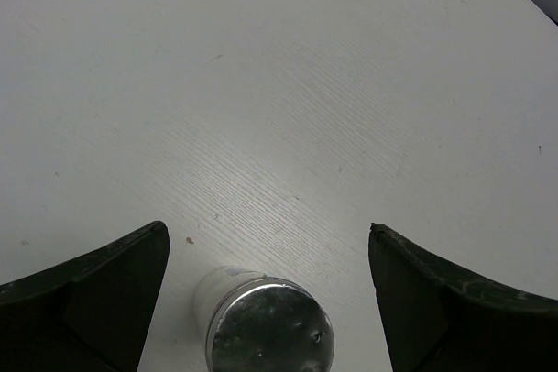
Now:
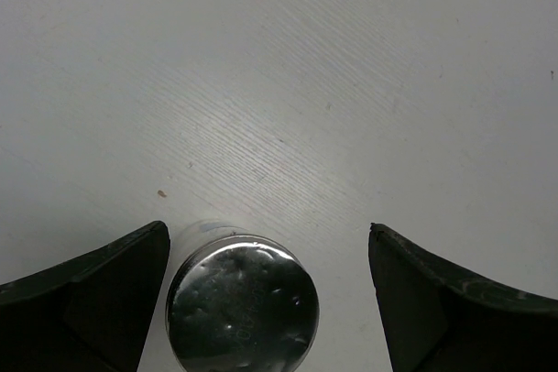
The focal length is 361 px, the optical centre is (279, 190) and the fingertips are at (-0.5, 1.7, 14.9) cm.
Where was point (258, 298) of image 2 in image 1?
[284, 331]
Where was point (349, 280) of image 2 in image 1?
[355, 330]
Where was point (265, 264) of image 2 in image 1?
[291, 302]
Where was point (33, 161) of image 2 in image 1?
[82, 206]
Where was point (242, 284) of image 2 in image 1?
[272, 318]
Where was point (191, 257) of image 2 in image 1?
[228, 295]
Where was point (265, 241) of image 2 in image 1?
[289, 284]
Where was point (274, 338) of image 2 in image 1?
[296, 367]
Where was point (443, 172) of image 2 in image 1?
[443, 233]
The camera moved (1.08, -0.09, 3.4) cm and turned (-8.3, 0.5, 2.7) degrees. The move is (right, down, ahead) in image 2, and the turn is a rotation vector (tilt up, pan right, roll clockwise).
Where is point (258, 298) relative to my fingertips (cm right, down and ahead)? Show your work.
In image 1: (284, 331)
Lens distortion: small
Corrected for the turn = (284, 331) rotated by (8.3, -0.5, -2.7) degrees = (286, 273)
Shift in x = 286 − 258 = 28 px
Pixels from centre = 286 − 279 = 7 px
Depth = (focal length × move right − pixels from centre × move ahead) / shift = (361 × 1.08 − 7 × 3.4) / 28 = (389.88 − 23.8) / 28 = 366.08 / 28 = 13.1 cm
Right of the camera = (x − centre x) × depth / focal length = (258 − 279) × 13.1 / 361 = -0.8 cm
Down from the camera = (y − centre y) × depth / focal length = (298 − 190) × 13.1 / 361 = 3.9 cm
From the fingertips = (right, down, depth) − fingertips = (-0.8, 3.9, 13.1) − (-0.5, 1.7, 14.9) = (-0.3, 2.2, -1.8) cm
If I closed now, would that point be between the fingertips? maybe
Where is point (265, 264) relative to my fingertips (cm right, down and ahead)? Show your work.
In image 1: (291, 302)
Lens distortion: small
Corrected for the turn = (291, 302) rotated by (8.3, -0.5, -2.7) degrees = (291, 246)
Shift in x = 291 − 265 = 26 px
Pixels from centre = 291 − 279 = 12 px
Depth = (focal length × move right − pixels from centre × move ahead) / shift = (361 × 1.08 − 12 × 3.4) / 26 = (389.88 − 40.8) / 26 = 349.08 / 26 = 13.4 cm
Right of the camera = (x − centre x) × depth / focal length = (265 − 279) × 13.4 / 361 = -0.5 cm
Down from the camera = (y − centre y) × depth / focal length = (264 − 190) × 13.4 / 361 = 2.7 cm
From the fingertips = (right, down, depth) − fingertips = (-0.5, 2.7, 13.4) − (-0.5, 1.7, 14.9) = (0.0, 1.0, -1.5) cm
If I closed now, would that point be between the fingertips? yes
